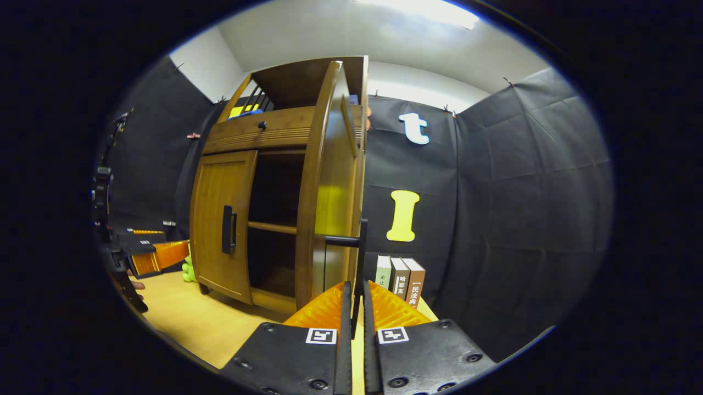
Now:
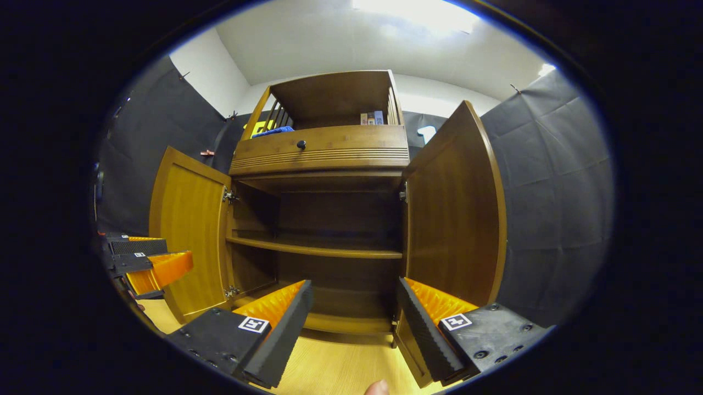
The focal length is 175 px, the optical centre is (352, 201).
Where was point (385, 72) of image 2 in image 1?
[360, 58]
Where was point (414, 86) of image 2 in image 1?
[407, 77]
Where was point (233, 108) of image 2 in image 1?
[223, 94]
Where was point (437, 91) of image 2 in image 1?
[431, 83]
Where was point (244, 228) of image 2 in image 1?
hidden
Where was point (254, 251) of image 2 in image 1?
hidden
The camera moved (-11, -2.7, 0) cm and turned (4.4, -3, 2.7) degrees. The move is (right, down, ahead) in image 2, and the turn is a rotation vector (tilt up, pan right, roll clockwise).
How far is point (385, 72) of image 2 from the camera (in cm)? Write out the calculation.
In image 1: (360, 58)
Lens distortion: too large to triangulate
Depth ≈ 56.3 cm
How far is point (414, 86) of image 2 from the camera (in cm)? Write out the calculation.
In image 1: (407, 77)
Lens distortion: too large to triangulate
Depth ≈ 162.8 cm
